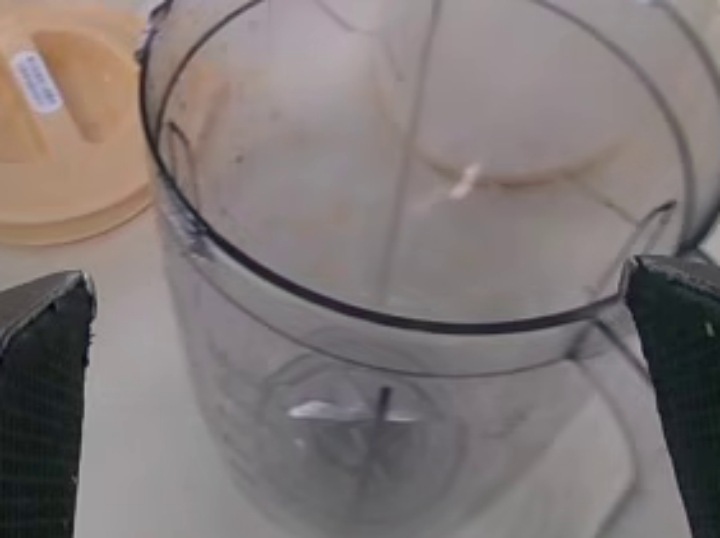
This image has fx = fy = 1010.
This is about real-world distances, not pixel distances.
1. Determine the distance from the spot at pixel column 690, row 353 to the spot at pixel column 700, row 281.
6 mm
2. Determine the distance from the spot at pixel column 52, row 534 to the spot at pixel column 37, row 82.
A. 363 mm
B. 644 mm
A
3. The spot at pixel column 37, row 82 or the spot at pixel column 690, row 353: which one is farther away from the camera?
A. the spot at pixel column 690, row 353
B. the spot at pixel column 37, row 82
B
4. Camera-to-spot at pixel column 700, row 281 range?
A. 59 mm
B. 92 mm
B
5. What depth would a depth sensor at the camera report for the spot at pixel column 52, row 534?
A. 143 mm
B. 79 mm
C. 261 mm
D. 43 mm
B
